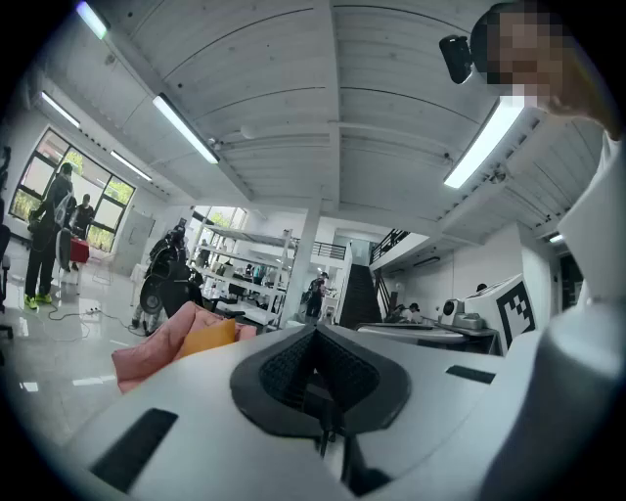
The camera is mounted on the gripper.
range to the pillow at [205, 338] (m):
0.753
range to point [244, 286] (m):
2.104
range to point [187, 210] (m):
4.674
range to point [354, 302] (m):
4.960
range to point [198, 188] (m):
3.115
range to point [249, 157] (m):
1.999
